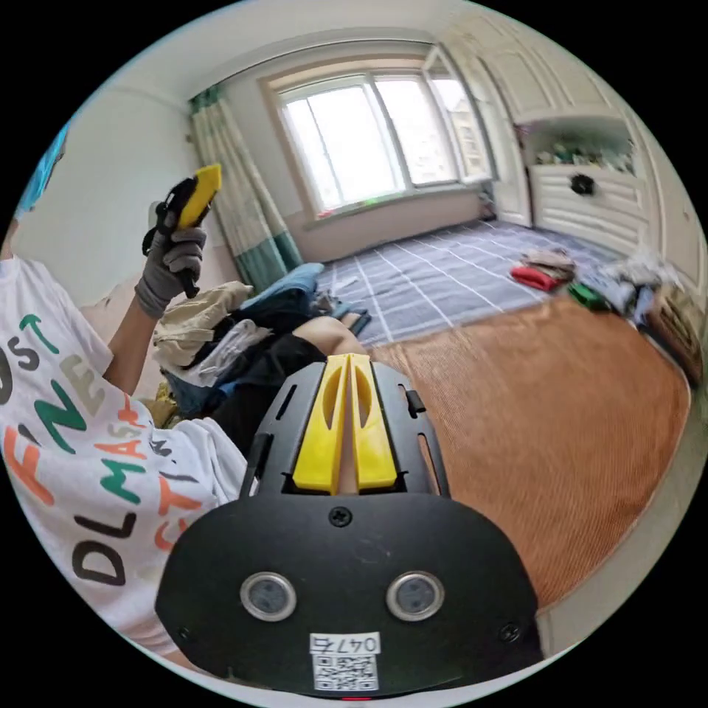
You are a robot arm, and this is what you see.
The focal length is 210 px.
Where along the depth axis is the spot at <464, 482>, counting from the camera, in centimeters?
around 24.3 centimeters
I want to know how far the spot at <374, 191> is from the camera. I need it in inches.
around 65.9 inches
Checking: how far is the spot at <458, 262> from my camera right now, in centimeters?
around 97.2 centimeters
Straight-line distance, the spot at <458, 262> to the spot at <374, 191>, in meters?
around 1.395 meters
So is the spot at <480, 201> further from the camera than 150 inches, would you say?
no
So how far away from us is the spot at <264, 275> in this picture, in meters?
around 1.539 meters
